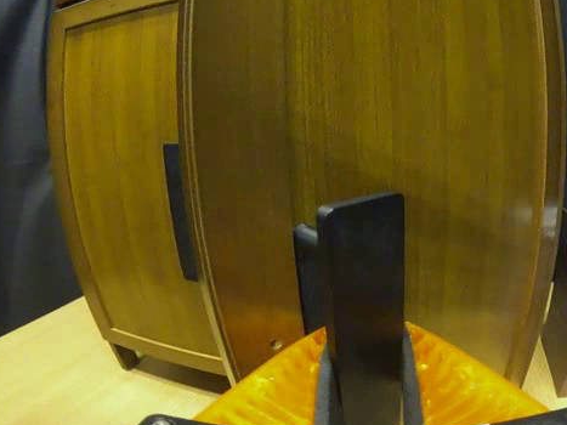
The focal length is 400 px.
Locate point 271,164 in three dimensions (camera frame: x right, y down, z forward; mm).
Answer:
(-5, -22, 159)

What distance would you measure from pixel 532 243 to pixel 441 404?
10.21 inches

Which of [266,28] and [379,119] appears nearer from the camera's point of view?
[266,28]

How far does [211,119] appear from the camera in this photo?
0.141m

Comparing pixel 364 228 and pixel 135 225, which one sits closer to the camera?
pixel 364 228

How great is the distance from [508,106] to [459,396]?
0.766ft

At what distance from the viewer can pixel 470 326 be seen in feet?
0.873

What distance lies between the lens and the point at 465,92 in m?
0.211

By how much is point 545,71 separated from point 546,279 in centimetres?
22.5

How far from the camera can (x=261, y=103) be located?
5.90 inches

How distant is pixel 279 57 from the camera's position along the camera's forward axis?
0.149m

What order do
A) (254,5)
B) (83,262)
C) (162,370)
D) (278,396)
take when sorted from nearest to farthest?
1. (278,396)
2. (254,5)
3. (83,262)
4. (162,370)

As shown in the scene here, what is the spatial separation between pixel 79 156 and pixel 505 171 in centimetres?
46.2

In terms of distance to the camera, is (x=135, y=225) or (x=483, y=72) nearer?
(x=483, y=72)

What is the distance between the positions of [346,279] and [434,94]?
5.59 inches

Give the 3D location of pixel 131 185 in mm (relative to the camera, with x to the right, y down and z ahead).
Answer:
(-177, -29, 425)

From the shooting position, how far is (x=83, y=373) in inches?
23.34

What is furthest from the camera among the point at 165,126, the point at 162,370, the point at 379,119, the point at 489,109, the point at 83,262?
the point at 162,370

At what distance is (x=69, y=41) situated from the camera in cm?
39.3

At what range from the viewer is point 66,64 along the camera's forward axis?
40.2 cm

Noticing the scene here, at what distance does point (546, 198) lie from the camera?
0.274 metres

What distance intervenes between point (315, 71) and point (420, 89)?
70 millimetres

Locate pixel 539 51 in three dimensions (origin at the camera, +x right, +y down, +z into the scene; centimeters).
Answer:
(20.4, -14.2, 23.5)
